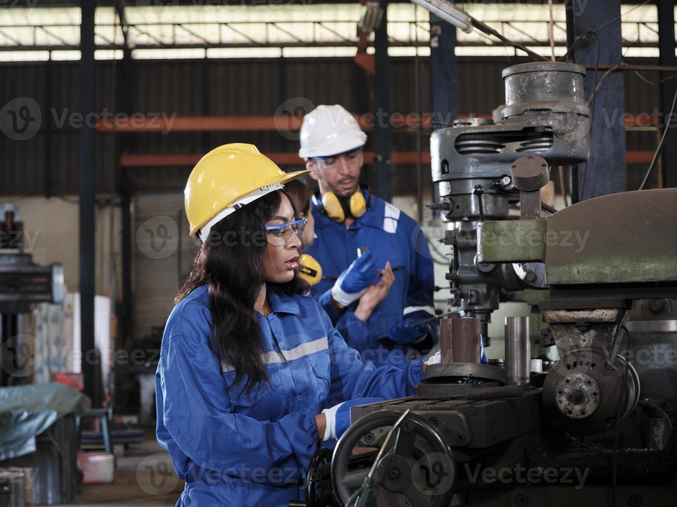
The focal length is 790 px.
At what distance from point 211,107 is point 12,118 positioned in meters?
2.90

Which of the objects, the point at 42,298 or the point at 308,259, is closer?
the point at 308,259

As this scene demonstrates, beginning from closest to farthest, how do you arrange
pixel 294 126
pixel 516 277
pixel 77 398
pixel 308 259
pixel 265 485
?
pixel 265 485 < pixel 516 277 < pixel 308 259 < pixel 77 398 < pixel 294 126

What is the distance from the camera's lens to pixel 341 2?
10.7m

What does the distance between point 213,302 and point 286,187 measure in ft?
1.74

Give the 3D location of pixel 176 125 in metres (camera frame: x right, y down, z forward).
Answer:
(-1.99, -1.56, 9.61)

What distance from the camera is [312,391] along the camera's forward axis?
152 centimetres

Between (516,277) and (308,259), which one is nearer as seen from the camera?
(516,277)

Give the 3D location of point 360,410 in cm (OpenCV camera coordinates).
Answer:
(3, 21, 104)

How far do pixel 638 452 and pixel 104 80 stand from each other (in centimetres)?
1089

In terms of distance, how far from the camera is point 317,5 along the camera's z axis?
35.3ft

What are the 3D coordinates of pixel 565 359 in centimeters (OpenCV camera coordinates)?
(34, 16, 117)

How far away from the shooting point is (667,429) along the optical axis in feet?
4.22

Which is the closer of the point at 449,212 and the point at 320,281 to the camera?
the point at 449,212

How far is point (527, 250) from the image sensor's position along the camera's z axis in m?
1.18

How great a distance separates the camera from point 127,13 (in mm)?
10738

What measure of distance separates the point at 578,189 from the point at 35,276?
13.5ft

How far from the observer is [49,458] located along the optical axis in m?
4.93

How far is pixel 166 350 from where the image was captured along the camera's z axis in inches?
55.1

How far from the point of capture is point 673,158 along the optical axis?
220 inches

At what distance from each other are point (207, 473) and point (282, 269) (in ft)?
1.38

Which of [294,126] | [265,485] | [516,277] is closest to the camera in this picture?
[265,485]

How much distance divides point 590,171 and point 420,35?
350 inches
